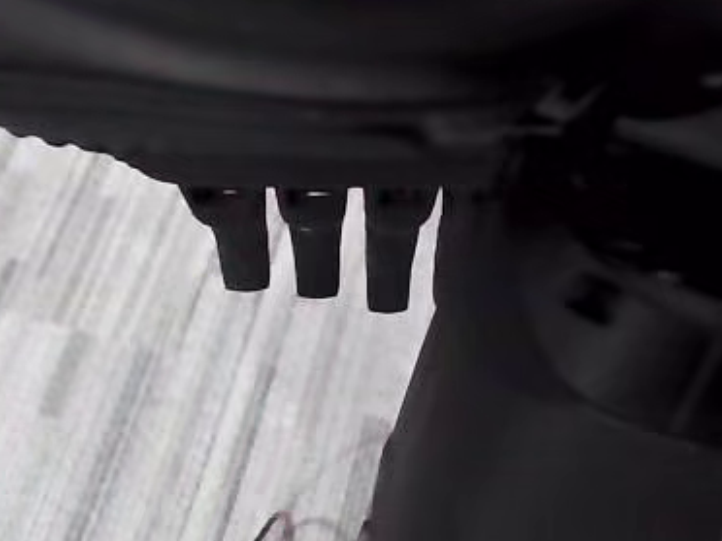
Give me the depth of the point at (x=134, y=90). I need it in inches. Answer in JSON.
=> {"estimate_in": 2.2}
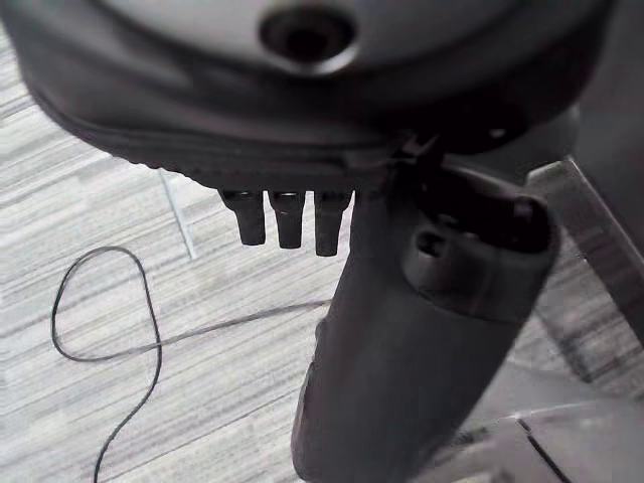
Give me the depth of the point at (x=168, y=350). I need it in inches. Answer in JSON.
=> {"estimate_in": 24.3}
